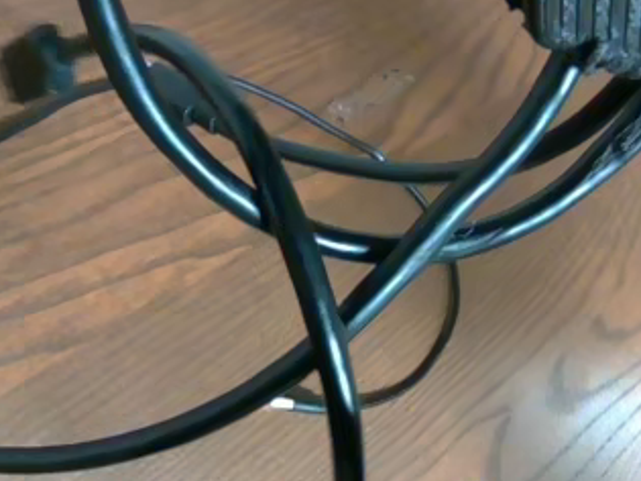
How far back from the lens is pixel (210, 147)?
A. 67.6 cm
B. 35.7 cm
B
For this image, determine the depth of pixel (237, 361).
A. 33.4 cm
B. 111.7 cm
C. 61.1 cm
A
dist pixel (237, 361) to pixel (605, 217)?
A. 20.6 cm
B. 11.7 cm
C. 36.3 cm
C
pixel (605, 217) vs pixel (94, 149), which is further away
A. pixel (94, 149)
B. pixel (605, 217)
B
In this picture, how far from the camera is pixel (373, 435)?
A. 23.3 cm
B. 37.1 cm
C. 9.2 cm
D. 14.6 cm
B
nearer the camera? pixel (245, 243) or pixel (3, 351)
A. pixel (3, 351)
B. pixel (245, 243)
A
